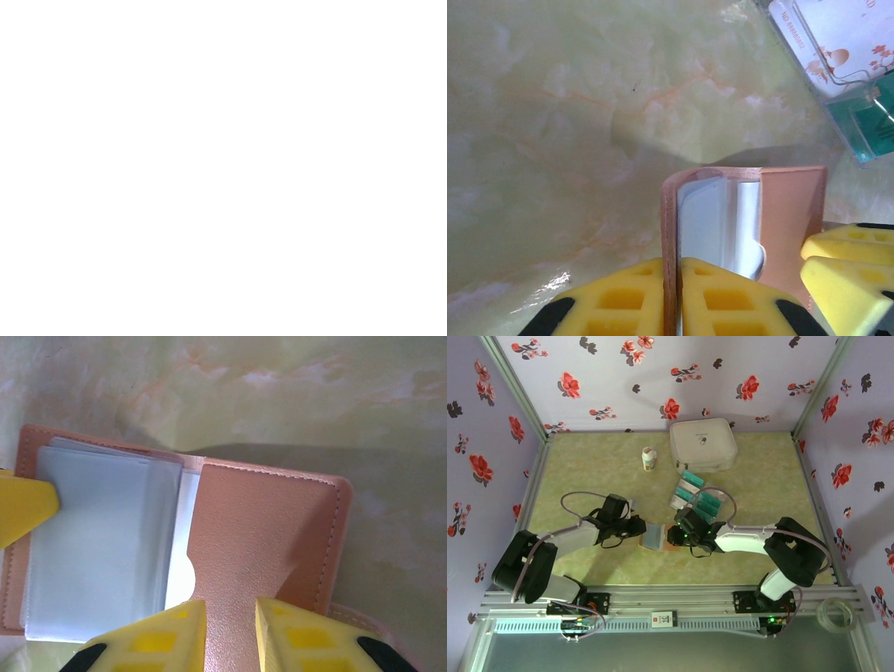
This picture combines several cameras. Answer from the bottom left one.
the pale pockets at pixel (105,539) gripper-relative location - 2.3 in to the left, then 0.2 in up, then 1.5 in forward
